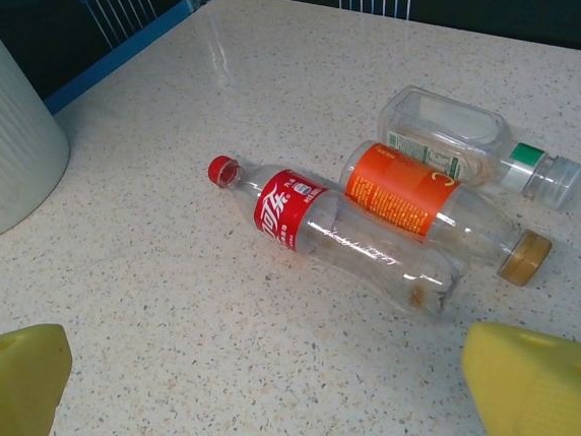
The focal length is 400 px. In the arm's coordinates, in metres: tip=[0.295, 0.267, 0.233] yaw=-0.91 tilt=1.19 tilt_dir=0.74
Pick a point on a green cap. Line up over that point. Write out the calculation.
Green cap: pixel (527, 154)
Going straight down, the gripper lands: below the picture
Gap right in the picture ≈ 0.184 m
Gap up in the picture ≈ 0.195 m
Picture right, in the arm's axes = (cos(yaw), sin(yaw)) = (cos(-0.91), sin(-0.91)) = (0.614, -0.790)
Picture up, in the arm's axes = (-sin(yaw), cos(yaw)) = (0.790, 0.614)
Move = gap right × picture right + gap up × picture up = 0.184 × (0.614, -0.790) + 0.195 × (0.790, 0.614) = (0.267, -0.026) m
Goal = tip + move = (0.295, 0.267) + (0.267, -0.026) = (0.562, 0.241) m
Distance to move = √(0.267² + (-0.026)²) = 0.268 m
Already lined up (within 0.02 m)? 0.268 ≥ 0.02, so no
